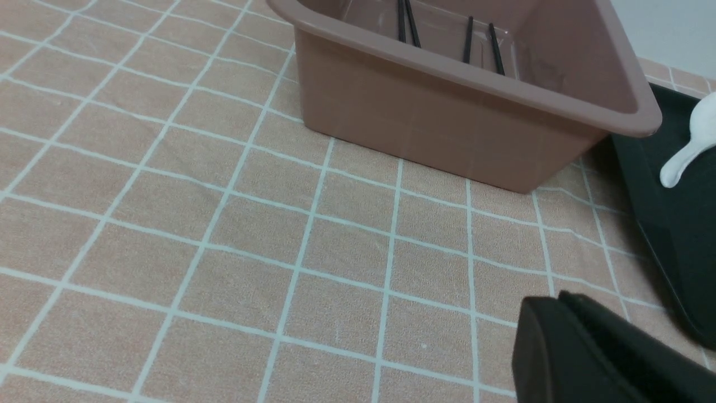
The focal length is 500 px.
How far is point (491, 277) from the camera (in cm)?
28.3
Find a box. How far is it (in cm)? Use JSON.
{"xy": [448, 111], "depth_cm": 28.4}
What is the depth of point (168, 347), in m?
0.21
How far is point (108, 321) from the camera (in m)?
0.21
